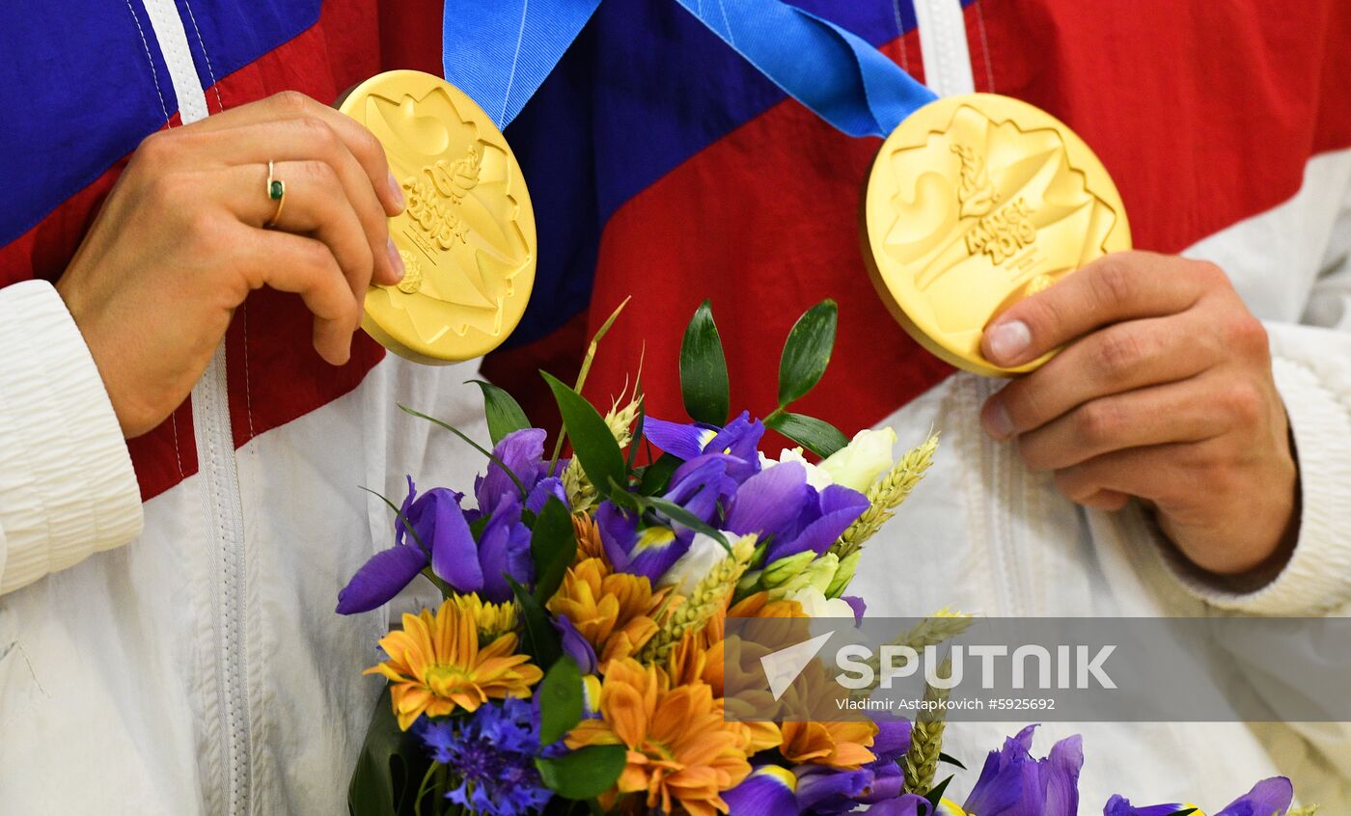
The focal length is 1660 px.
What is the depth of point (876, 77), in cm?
61.7
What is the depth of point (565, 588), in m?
0.43
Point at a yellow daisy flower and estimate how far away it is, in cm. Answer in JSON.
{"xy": [450, 665], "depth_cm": 43.0}
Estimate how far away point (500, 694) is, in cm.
42.4
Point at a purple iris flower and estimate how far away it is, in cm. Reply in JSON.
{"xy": [456, 533], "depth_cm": 44.2}
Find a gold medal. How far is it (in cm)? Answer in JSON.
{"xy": [446, 222], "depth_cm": 56.3}
